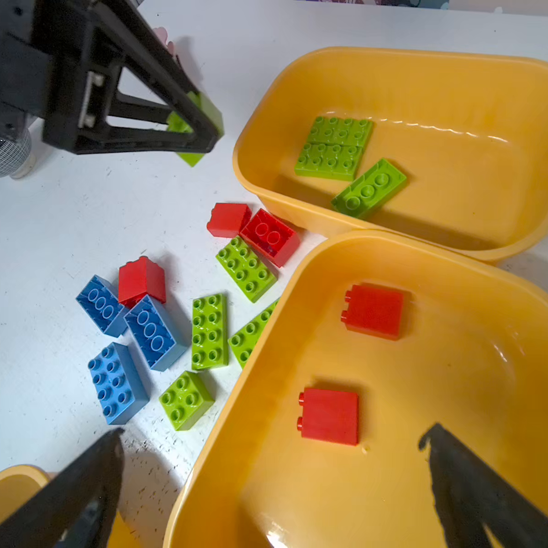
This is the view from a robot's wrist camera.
The yellow tray located at (x=481, y=120), compared to the blue brick located at (x=161, y=345), appears on the right side in the image.
If the red lego located at (x=329, y=421) were picked up and set down at the blue brick located at (x=161, y=345), it would have traveled across the image to the left.
The way the yellow tray located at (x=481, y=120) must go, vertically in the frame, to land at the red lego located at (x=329, y=421) is down.
